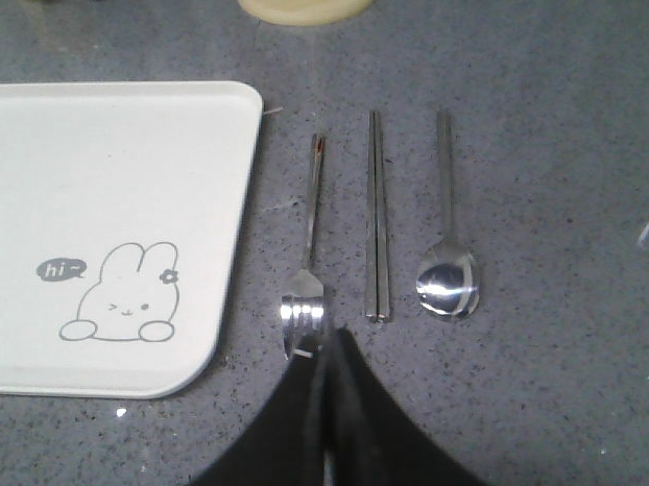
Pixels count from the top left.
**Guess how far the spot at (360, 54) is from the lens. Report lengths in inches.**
The distance between the lens and the spot at (360, 54) is 18 in.

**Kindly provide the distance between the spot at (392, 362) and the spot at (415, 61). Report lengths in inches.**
The vector from the spot at (392, 362) to the spot at (415, 61) has a length of 11 in.

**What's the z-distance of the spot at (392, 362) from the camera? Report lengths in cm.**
Along the camera's viewing axis, the spot at (392, 362) is 28 cm out.

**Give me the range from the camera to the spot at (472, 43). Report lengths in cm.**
From the viewpoint of this photo, the spot at (472, 43) is 46 cm away.

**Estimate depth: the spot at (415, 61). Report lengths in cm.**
The distance between the lens and the spot at (415, 61) is 45 cm.

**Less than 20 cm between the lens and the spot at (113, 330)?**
No

